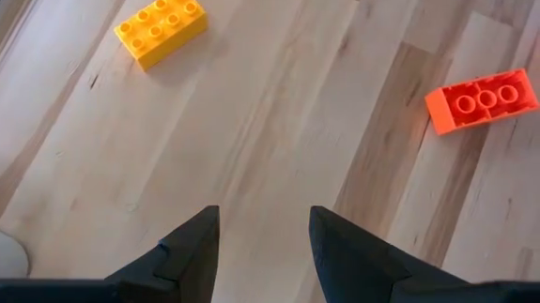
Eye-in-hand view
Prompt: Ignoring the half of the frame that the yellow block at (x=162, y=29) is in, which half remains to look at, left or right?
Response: right

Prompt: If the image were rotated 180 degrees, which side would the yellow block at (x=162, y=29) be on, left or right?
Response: right

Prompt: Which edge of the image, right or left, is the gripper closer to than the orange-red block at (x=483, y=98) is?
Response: left

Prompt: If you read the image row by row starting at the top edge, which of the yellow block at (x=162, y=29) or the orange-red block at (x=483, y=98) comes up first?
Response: the yellow block

